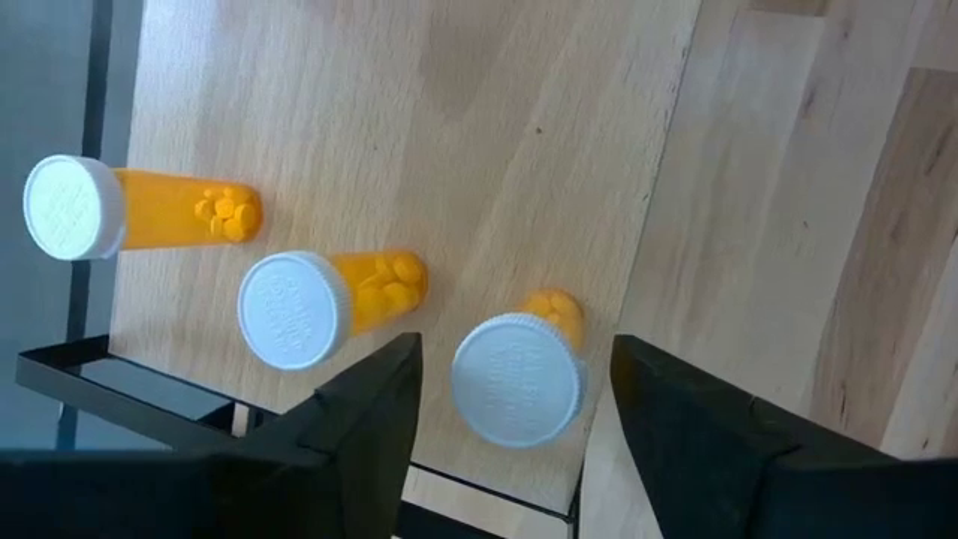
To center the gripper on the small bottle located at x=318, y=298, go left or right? Left, no doubt.
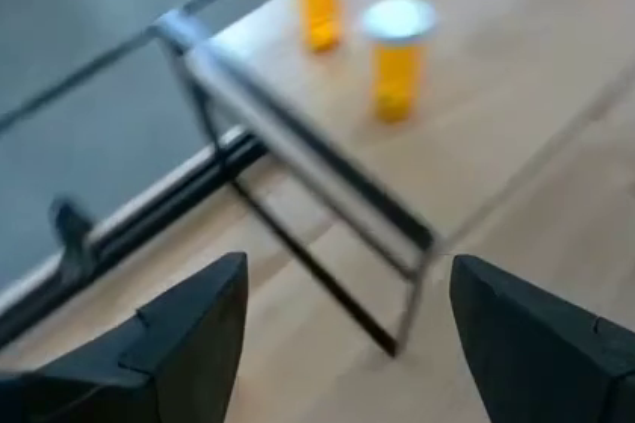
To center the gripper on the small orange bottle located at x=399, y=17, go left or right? Right, no doubt.
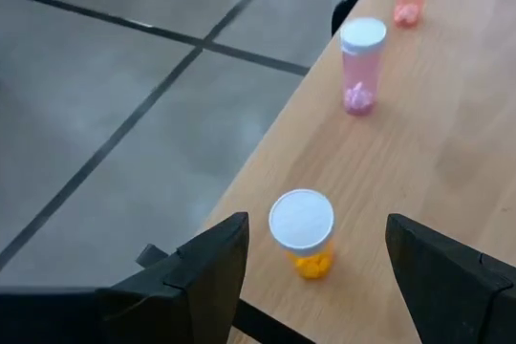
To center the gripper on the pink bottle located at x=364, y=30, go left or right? Right, no doubt.
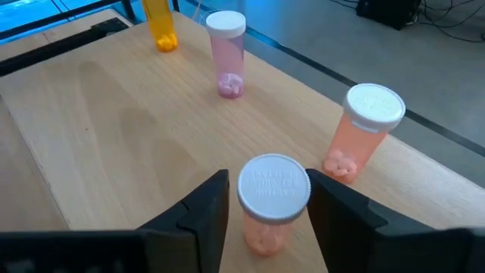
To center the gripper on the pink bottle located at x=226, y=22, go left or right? Left, no doubt.
